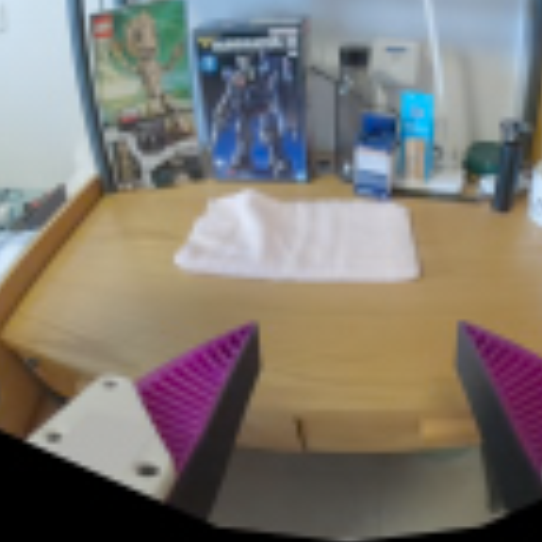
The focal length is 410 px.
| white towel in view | Yes. |
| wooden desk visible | Yes. |
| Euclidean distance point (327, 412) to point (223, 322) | 0.18 m. |
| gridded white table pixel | Not found. |
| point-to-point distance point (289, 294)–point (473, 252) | 0.28 m. |
